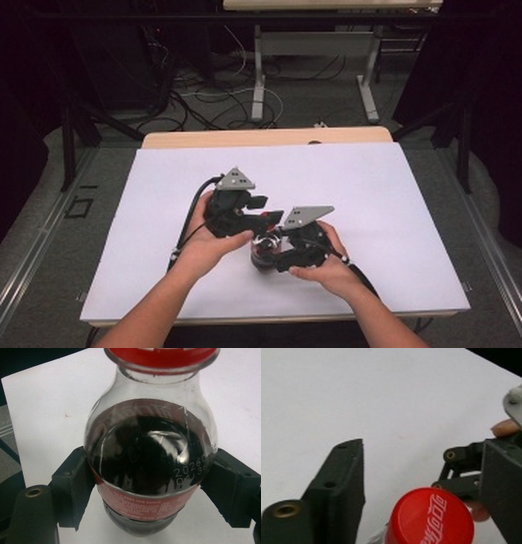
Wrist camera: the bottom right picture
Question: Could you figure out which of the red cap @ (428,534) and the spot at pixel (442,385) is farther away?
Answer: It would be the spot at pixel (442,385).

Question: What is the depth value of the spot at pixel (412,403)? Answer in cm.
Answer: I'd estimate 40.8 centimeters.

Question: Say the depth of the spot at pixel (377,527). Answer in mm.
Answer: About 290 millimeters from the camera.

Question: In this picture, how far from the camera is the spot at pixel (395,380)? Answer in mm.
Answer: 434 millimeters, roughly.

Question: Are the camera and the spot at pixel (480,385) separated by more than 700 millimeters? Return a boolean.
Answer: false

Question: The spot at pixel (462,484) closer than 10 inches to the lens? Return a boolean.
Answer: true

